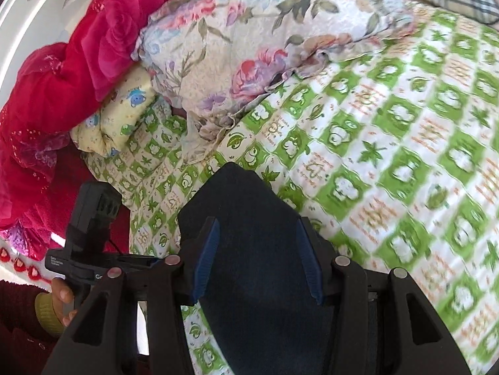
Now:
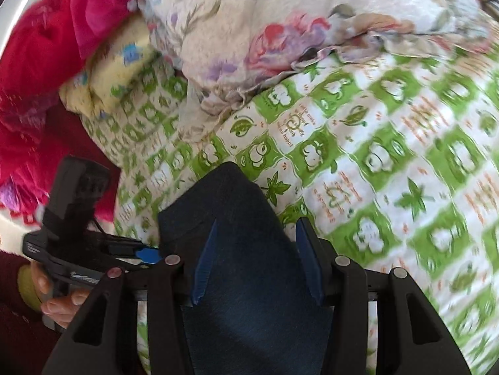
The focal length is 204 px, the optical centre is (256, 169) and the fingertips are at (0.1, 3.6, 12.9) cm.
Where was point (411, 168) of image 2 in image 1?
[364, 134]
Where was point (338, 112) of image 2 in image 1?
[304, 113]
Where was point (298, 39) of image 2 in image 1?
[266, 69]
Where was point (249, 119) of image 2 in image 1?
[240, 134]
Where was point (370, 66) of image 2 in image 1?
[321, 75]
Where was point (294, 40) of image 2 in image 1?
[264, 70]
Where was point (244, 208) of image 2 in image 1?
[248, 196]
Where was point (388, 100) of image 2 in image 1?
[337, 95]
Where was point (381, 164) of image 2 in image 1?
[341, 138]
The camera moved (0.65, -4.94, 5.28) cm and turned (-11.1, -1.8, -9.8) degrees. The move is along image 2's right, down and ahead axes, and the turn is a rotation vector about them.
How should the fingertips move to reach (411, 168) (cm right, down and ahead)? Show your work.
In image 1: (364, 134)
Lens distortion: too large to triangulate
Depth by eye: about 11.7 cm
Right of the camera: about 11.4 cm
Down from the camera: about -0.1 cm
Offset = (right, down, depth) - fingertips = (11.4, -0.1, 11.7) - (0.1, 3.6, 12.9) = (11.3, -3.7, -1.2) cm
Between the fingers? no
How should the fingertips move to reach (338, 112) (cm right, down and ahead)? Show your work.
In image 1: (304, 113)
Lens distortion: too large to triangulate
Depth by eye: about 16.3 cm
Right of the camera: about 7.2 cm
Down from the camera: about -5.0 cm
Offset = (right, down, depth) - fingertips = (7.2, -5.0, 16.3) - (0.1, 3.6, 12.9) = (7.1, -8.6, 3.4) cm
Between the fingers? no
